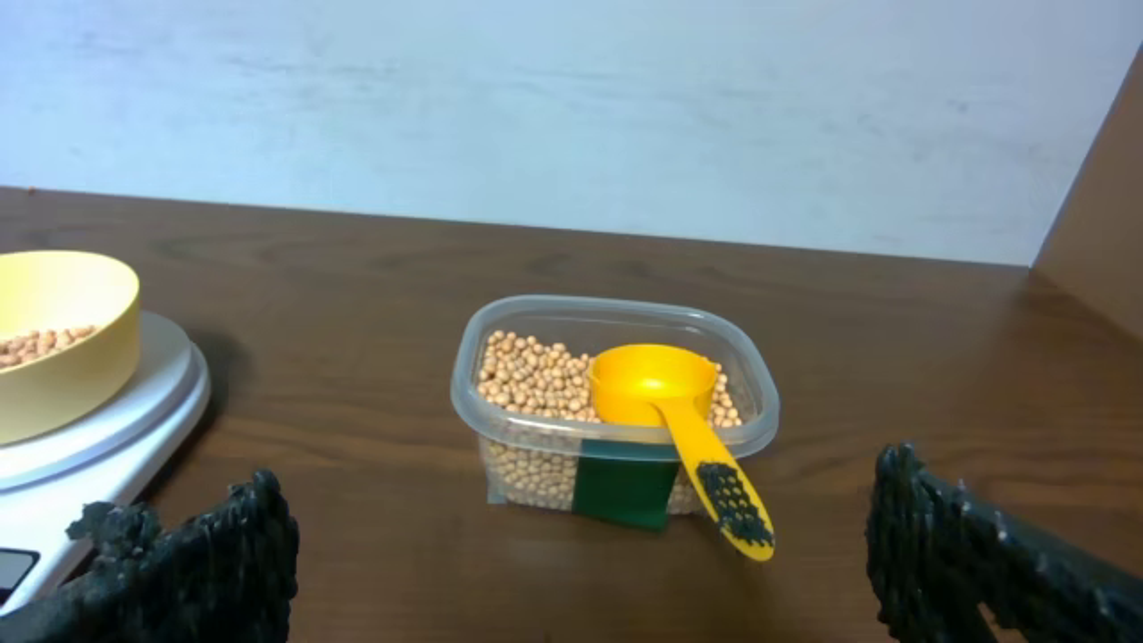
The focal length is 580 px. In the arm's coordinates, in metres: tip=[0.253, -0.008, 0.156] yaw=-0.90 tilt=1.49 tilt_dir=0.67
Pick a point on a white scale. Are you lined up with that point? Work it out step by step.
White scale: pixel (90, 463)
Where the gripper would land if lowered straight down: below the picture
Gap right in the picture ≈ -0.216 m
Gap up in the picture ≈ 0.136 m
Picture right, in the arm's axes = (cos(yaw), sin(yaw)) = (cos(-0.90), sin(-0.90)) = (0.622, -0.783)
Picture up, in the arm's axes = (-sin(yaw), cos(yaw)) = (0.783, 0.622)
Move = gap right × picture right + gap up × picture up = -0.216 × (0.622, -0.783) + 0.136 × (0.783, 0.622) = (-0.028, 0.254) m
Goal = tip + move = (0.253, -0.008) + (-0.028, 0.254) = (0.225, 0.246) m
Distance to move = √((-0.028)² + 0.254²) = 0.256 m
Lined up (within 0.02 m)? 0.256 ≥ 0.02, so no
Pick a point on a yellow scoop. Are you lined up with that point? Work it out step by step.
Yellow scoop: pixel (652, 381)
Where the gripper would land if lowered straight down: below the picture
Gap right in the picture ≈ 0.054 m
Gap up in the picture ≈ 0.195 m
Picture right, in the arm's axes = (cos(yaw), sin(yaw)) = (cos(-0.90), sin(-0.90)) = (0.622, -0.783)
Picture up, in the arm's axes = (-sin(yaw), cos(yaw)) = (0.783, 0.622)
Move = gap right × picture right + gap up × picture up = 0.054 × (0.622, -0.783) + 0.195 × (0.783, 0.622) = (0.186, 0.079) m
Goal = tip + move = (0.253, -0.008) + (0.186, 0.079) = (0.439, 0.071) m
Distance to move = √(0.186² + 0.079²) = 0.202 m
Lined up (within 0.02 m)? 0.202 ≥ 0.02, so no
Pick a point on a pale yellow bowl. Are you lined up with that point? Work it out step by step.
Pale yellow bowl: pixel (65, 288)
Where the gripper would land if lowered straight down: below the picture
Gap right in the picture ≈ -0.275 m
Gap up in the picture ≈ 0.218 m
Picture right, in the arm's axes = (cos(yaw), sin(yaw)) = (cos(-0.90), sin(-0.90)) = (0.622, -0.783)
Picture up, in the arm's axes = (-sin(yaw), cos(yaw)) = (0.783, 0.622)
Move = gap right × picture right + gap up × picture up = -0.275 × (0.622, -0.783) + 0.218 × (0.783, 0.622) = (0.000, 0.351) m
Goal = tip + move = (0.253, -0.008) + (0.000, 0.351) = (0.253, 0.343) m
Distance to move = √(0.000² + 0.351²) = 0.351 m
Lined up (within 0.02 m)? 0.351 ≥ 0.02, so no
